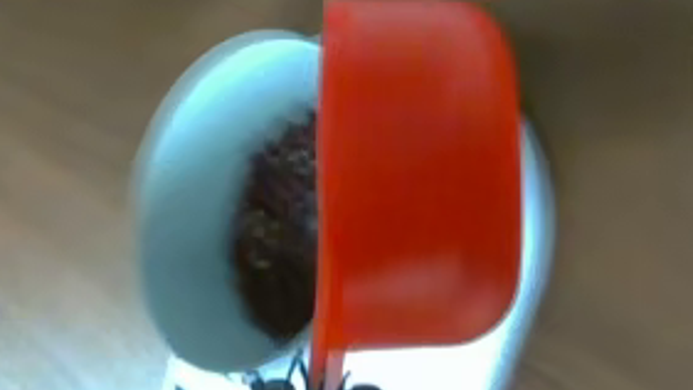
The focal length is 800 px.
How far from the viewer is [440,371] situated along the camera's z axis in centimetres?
28.9

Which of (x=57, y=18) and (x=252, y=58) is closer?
(x=252, y=58)

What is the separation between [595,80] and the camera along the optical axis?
29.8cm

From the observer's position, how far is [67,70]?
1.772 feet

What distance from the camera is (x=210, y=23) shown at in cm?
45.1

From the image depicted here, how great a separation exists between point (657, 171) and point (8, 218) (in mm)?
435

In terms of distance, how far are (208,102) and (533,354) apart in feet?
0.507

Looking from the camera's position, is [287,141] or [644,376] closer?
[644,376]

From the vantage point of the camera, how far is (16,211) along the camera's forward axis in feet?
1.786

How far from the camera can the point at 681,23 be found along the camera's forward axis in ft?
0.922

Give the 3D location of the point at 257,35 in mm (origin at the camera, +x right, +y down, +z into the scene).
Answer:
(-48, -86, 424)

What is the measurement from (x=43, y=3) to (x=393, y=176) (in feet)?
1.781

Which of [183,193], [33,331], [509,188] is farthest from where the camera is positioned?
[33,331]

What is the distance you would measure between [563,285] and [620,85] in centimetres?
7.6

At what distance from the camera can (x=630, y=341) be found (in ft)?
0.898

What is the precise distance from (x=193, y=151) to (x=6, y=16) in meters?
0.380

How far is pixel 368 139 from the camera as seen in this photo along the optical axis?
113 mm

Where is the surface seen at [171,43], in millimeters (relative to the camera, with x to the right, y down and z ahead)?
(-105, -91, 471)

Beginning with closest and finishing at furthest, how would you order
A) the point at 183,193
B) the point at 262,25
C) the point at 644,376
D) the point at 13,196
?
the point at 644,376 < the point at 183,193 < the point at 262,25 < the point at 13,196

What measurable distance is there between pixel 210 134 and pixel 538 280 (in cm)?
14.0

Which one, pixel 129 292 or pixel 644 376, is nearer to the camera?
pixel 644 376

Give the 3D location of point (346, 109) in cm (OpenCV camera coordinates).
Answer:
(0.0, -1.2, 11.5)

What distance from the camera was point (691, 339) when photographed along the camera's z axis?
0.860 ft
